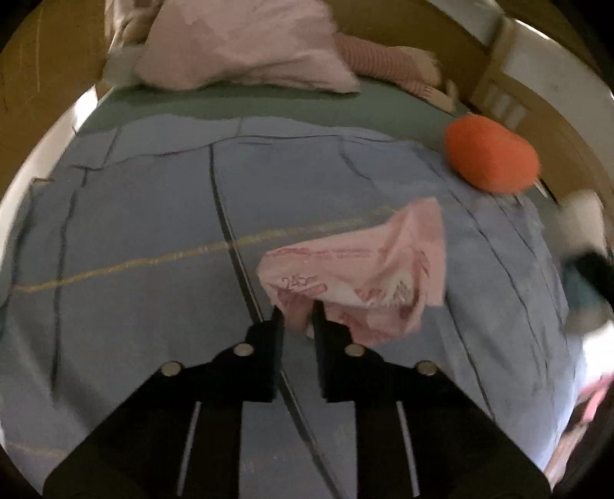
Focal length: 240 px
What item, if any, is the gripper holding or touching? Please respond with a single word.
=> Wrapper
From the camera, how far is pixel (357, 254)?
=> 12.1 centimeters
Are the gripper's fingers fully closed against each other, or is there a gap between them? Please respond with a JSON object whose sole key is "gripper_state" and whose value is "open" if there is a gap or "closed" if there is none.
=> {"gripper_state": "open"}
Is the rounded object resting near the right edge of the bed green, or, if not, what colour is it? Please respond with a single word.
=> Orange
